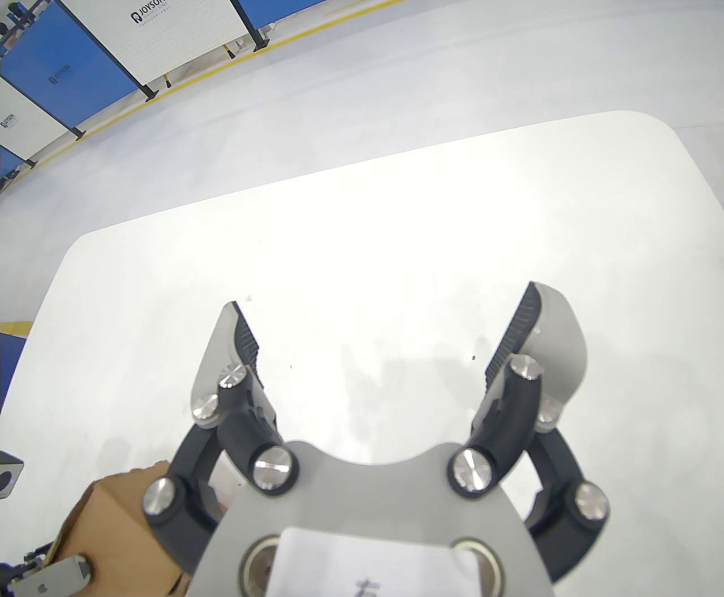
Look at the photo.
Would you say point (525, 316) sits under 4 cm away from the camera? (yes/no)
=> no
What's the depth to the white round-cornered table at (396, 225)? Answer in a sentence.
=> In camera coordinates, the white round-cornered table at (396, 225) has a depth of 30.5 cm.
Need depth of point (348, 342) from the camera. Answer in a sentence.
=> Seen from the camera, point (348, 342) lies at a depth of 26.5 cm.
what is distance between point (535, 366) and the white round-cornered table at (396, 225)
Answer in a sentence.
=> From point (535, 366) to the white round-cornered table at (396, 225) it is 24.6 cm.
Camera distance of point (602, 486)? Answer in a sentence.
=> From the viewpoint of this photo, point (602, 486) is 17.4 cm away.
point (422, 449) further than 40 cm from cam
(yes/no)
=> no
